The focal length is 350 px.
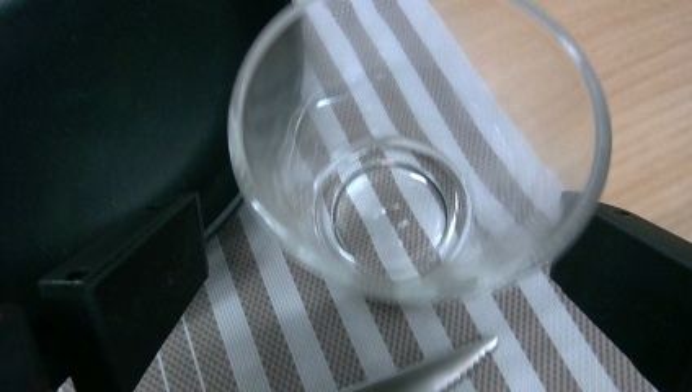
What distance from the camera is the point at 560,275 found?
0.274ft

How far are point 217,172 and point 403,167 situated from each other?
0.078 meters

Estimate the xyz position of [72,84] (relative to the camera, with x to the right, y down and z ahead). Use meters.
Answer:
(-0.132, -0.054, 0.170)

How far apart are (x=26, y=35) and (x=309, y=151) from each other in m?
0.162

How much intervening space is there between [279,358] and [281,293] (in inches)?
0.95

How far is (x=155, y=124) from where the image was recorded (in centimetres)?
16.0

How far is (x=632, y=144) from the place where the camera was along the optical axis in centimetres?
15.5

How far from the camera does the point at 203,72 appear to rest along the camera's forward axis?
0.552 feet

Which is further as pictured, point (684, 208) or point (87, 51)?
point (87, 51)

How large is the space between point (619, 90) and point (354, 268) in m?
0.148

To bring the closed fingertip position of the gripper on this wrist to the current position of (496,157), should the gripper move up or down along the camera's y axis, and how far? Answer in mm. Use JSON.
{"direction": "up", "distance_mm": 23}

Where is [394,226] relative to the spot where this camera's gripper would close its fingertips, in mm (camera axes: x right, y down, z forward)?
(10, 6, 35)

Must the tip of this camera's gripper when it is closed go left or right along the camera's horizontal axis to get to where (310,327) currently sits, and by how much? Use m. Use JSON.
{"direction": "left", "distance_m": 0.024}

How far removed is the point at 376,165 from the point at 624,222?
0.098m

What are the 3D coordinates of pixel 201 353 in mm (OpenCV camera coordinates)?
(-55, 61, 135)

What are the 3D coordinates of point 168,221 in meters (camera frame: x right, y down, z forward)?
(-0.035, 0.005, 0.071)

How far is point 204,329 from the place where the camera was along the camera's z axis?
0.454 feet

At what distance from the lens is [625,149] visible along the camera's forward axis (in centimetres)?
15.4

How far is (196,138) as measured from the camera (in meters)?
0.157

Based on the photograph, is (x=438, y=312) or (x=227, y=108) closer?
(x=438, y=312)

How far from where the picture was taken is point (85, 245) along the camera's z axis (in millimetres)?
141

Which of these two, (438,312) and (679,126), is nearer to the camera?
(438,312)

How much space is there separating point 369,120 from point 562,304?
110 millimetres

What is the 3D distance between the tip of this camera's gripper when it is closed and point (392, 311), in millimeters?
46

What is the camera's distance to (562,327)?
0.435 ft
